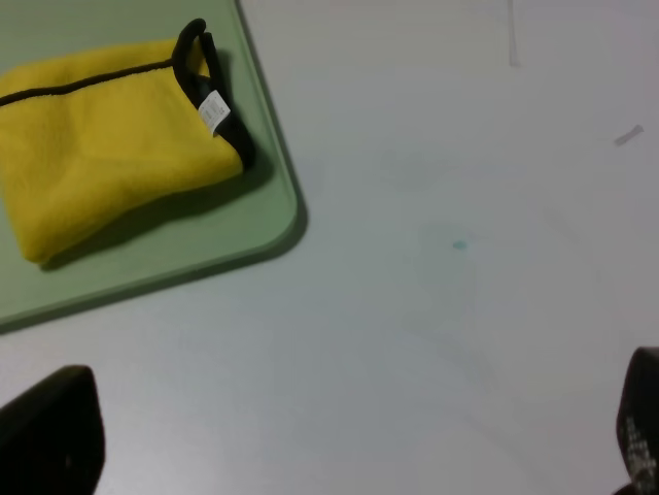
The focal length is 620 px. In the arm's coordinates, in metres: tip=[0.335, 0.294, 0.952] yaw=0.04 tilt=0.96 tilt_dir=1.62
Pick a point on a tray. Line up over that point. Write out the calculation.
Tray: pixel (248, 223)
Where the gripper would land: below the image
Offset right in the image ≈ -0.066 m
Offset up in the image ≈ 0.211 m
Image right, in the arm's axes = (cos(yaw), sin(yaw)) = (cos(0.04), sin(0.04)) = (0.999, 0.040)
Image up, in the arm's axes = (-sin(yaw), cos(yaw)) = (-0.040, 0.999)
Move = offset right * image right + offset up * image up = -0.066 * (0.999, 0.040) + 0.211 * (-0.040, 0.999) = (-0.074, 0.208) m
Goal = tip + move = (0.335, 0.294) + (-0.074, 0.208) = (0.261, 0.502) m
Distance to move = sqrt((-0.074)^2 + 0.208^2) = 0.221 m
Lined up already (within 0.02 m)? 0.221 >= 0.02, so no
